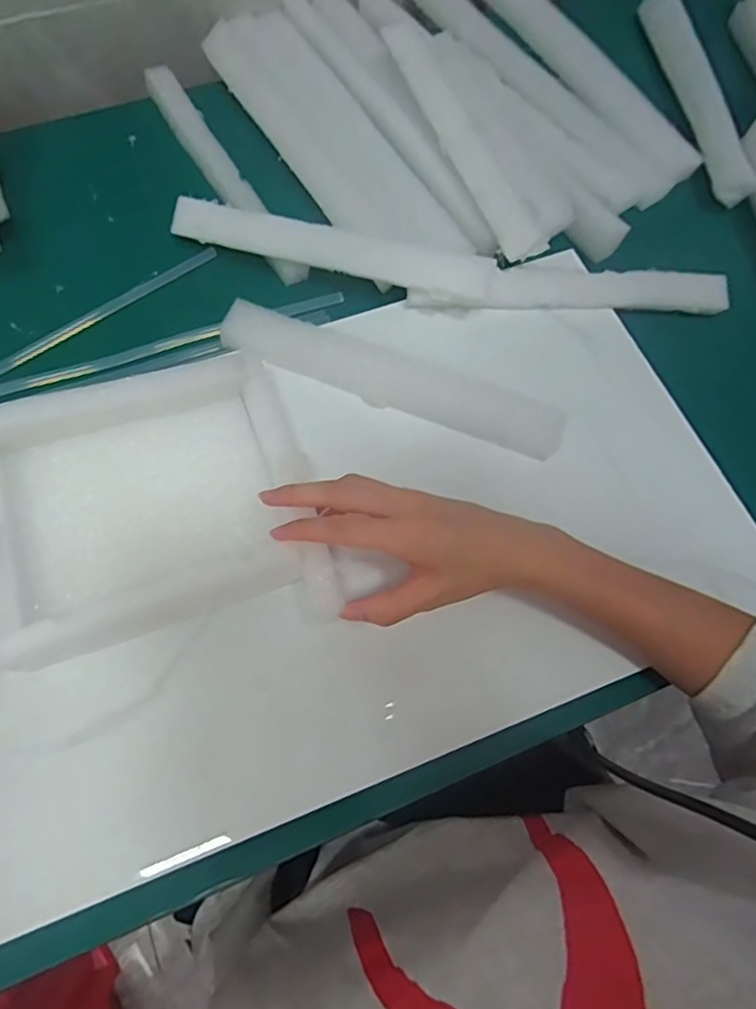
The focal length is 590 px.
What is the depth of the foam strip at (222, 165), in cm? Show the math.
Opposite edges: (149, 69), (298, 282)
Real span ≈ 21.2 cm
Span in pixels = √((298 − 149)² + (282 − 69)²) = 260 px
Depth = focal length × real span ÷ span in pixels = 590 × 21.2 ÷ 260 = 48.1 cm
